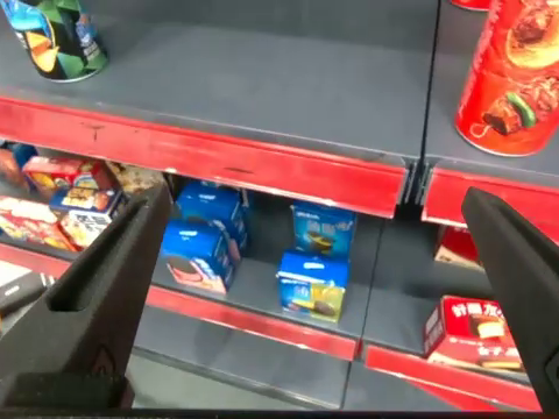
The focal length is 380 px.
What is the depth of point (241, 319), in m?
0.650
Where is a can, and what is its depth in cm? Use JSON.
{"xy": [551, 40], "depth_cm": 21.1}
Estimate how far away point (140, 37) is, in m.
0.384
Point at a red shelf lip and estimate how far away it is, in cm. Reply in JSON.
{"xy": [338, 180], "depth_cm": 28.6}
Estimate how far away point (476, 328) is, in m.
0.530
